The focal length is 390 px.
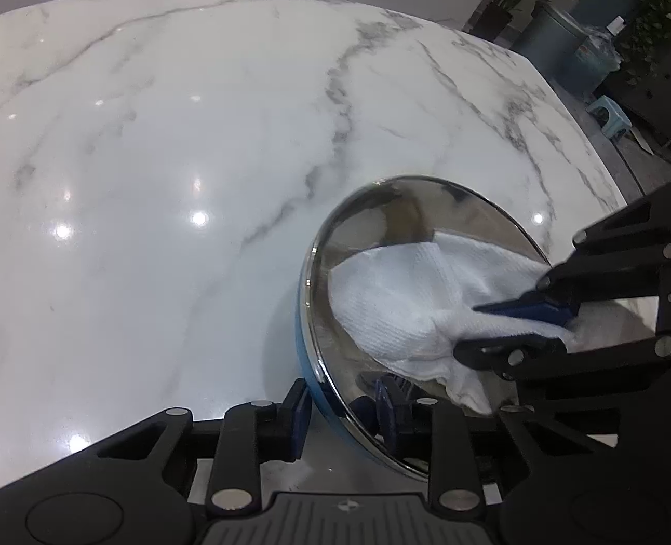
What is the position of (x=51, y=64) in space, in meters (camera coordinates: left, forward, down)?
(0.227, 0.213, -0.170)

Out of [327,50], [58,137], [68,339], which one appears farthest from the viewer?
[327,50]

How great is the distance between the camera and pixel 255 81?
0.26 metres

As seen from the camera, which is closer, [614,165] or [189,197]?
[189,197]

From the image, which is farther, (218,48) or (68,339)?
(218,48)

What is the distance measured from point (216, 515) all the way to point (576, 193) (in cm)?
42.6

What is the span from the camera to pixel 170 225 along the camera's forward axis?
0.623 feet

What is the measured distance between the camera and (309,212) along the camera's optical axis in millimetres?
222

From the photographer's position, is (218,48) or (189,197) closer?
(189,197)

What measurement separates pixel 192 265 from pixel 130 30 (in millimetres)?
245

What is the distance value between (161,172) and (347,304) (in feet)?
0.44

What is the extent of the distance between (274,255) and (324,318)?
6.5 cm

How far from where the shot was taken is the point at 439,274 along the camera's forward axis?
17.9cm

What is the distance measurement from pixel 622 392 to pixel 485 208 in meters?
0.12

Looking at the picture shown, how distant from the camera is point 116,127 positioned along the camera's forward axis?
206 mm

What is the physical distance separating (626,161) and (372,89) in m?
2.02

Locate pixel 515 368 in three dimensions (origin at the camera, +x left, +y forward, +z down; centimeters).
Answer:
(-6.6, 12.9, 3.5)

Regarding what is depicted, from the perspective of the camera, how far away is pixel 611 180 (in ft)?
1.36

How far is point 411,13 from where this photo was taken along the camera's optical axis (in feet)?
4.04

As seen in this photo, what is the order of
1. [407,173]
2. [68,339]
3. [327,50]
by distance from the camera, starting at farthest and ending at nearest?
1. [327,50]
2. [407,173]
3. [68,339]

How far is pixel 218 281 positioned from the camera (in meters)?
0.19

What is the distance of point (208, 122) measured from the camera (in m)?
0.23

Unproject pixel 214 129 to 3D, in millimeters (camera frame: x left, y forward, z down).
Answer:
(77, 228, -92)
